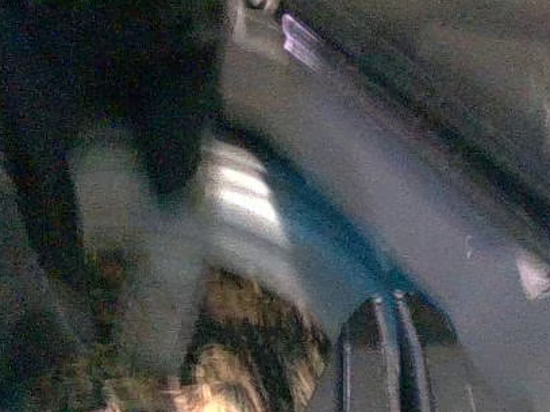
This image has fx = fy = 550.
[request] Quick one: the surface at (499, 0) or the surface at (458, 391), which is farther out from the camera?
[reply] surface at (499, 0)
[request] Find the depth of the surface at (423, 149). (in metres) No need to be exact. Just the number.
[reply] 0.33
[request] Work out how far the surface at (343, 391) is from the camera's viewpoint. (in metres) No need to be exact. Just the number.
[reply] 0.08
[request] Figure out whether the surface at (270, 135) or the surface at (495, 287) is nearer the camera.
[reply] surface at (495, 287)
[request] How far from the camera would you say the surface at (514, 15) is? (in metres) No need to be exact. Just the number.
[reply] 0.30
[request] I'd like to know the distance between the surface at (499, 0) and the surface at (423, 149). (in metres) No need to be exact. Just the number.
[reply] 0.09
[request] Find the real distance, not the image one, between the surface at (495, 287) and the surface at (270, 135). (in metres) No need to be exact. Just the number.
[reply] 0.22
[request] How far apart are the surface at (343, 391) and the surface at (514, 15) in real space, point to point? (in metres) No need to be exact. Just the number.
[reply] 0.29
